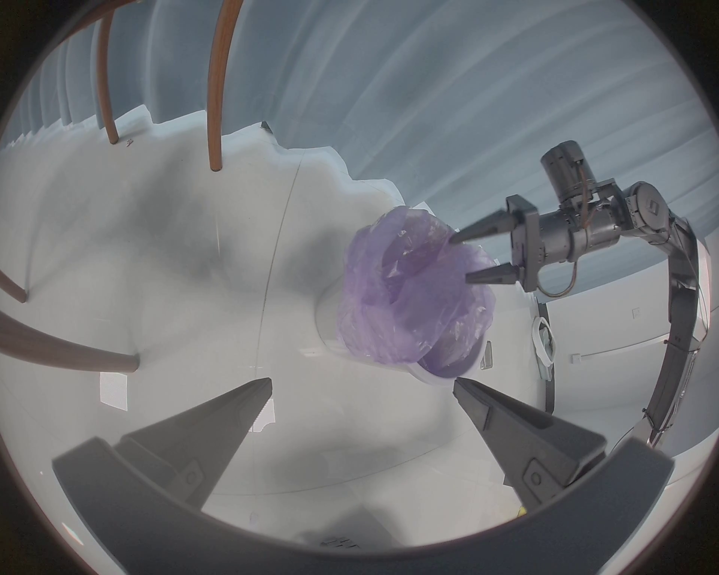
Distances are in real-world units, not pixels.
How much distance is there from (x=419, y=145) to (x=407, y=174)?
0.093 meters

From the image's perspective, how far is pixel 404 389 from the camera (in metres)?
0.451

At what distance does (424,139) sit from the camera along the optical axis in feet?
1.354

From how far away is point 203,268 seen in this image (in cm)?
28.5

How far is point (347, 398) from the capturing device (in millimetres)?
368

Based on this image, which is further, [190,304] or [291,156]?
[291,156]

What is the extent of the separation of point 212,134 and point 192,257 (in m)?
0.240

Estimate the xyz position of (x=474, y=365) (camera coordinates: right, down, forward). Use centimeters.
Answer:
(15.4, 10.3, 22.7)

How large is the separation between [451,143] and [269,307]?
0.570 meters

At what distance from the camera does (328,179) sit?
49.8 cm

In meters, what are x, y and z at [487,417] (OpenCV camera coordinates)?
(0.051, 0.052, 0.061)

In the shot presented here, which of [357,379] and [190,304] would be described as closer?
[190,304]

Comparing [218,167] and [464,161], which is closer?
[218,167]

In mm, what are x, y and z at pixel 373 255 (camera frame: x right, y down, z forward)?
(13, -32, 189)

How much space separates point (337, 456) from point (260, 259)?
0.428m

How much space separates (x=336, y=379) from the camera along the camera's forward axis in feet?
1.206

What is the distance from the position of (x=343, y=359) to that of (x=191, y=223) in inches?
15.99

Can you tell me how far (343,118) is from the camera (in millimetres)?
384

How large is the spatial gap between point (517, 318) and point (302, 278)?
1295 millimetres

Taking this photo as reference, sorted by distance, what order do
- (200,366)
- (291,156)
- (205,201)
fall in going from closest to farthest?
(200,366) → (205,201) → (291,156)

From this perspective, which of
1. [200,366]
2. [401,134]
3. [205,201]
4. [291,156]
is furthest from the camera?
[291,156]

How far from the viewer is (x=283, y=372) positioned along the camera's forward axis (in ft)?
1.047

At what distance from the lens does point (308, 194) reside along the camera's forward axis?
450mm
